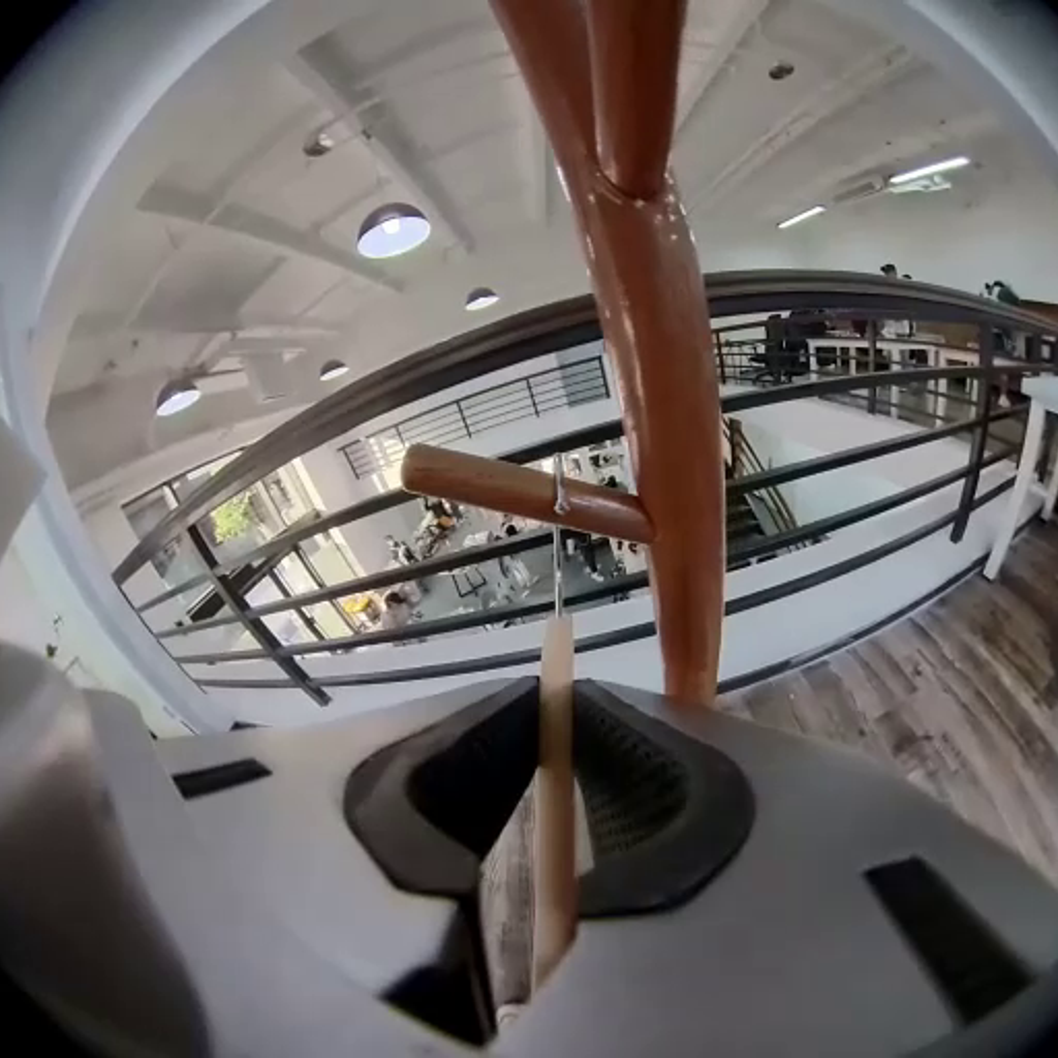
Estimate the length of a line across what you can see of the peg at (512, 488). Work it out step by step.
Physical size ≈ 8.6 cm
Endpoints: (401, 464), (649, 519)
Size in the image = sqrt((649 - 401)^2 + (519 - 464)^2) = 254 px
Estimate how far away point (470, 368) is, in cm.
47.7
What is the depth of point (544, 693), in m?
0.088
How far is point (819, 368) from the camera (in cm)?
275.5
